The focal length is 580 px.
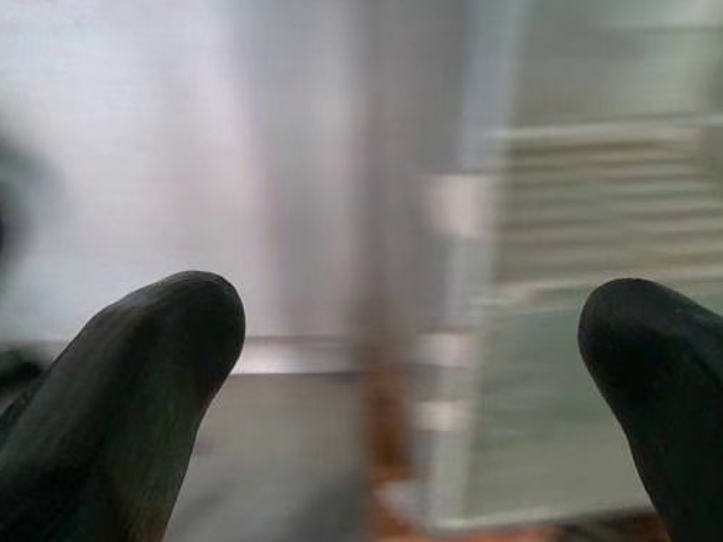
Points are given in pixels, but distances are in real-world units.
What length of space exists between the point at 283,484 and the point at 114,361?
2.920ft

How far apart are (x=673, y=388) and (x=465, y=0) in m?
0.24

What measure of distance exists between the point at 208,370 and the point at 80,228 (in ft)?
2.89

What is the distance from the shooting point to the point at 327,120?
2.602 ft

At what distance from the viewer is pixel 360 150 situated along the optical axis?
817 millimetres

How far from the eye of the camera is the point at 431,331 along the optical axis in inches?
17.13

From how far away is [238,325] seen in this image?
10.4 centimetres

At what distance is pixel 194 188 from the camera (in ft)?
2.76

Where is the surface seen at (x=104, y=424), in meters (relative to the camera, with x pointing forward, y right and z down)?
(0.062, -0.027, 0.016)

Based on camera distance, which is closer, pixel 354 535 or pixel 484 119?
pixel 484 119

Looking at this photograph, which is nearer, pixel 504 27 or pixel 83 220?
pixel 504 27

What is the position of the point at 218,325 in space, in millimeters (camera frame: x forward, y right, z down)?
(95, -23, 9)

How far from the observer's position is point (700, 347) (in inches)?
2.82

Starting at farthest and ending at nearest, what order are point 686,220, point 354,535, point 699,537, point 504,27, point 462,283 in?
point 354,535 > point 686,220 > point 462,283 > point 504,27 > point 699,537

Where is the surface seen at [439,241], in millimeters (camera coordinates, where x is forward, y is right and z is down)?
(387, 52, -20)

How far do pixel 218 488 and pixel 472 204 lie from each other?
2.400 feet

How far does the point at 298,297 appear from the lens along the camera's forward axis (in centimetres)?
95.8

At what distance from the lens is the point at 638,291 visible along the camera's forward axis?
0.09 meters

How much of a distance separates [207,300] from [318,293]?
2.834ft

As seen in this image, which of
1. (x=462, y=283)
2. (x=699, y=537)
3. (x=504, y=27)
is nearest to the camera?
(x=699, y=537)

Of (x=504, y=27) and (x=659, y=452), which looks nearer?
(x=659, y=452)

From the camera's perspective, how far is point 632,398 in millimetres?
86

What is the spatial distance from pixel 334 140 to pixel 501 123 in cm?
52.9
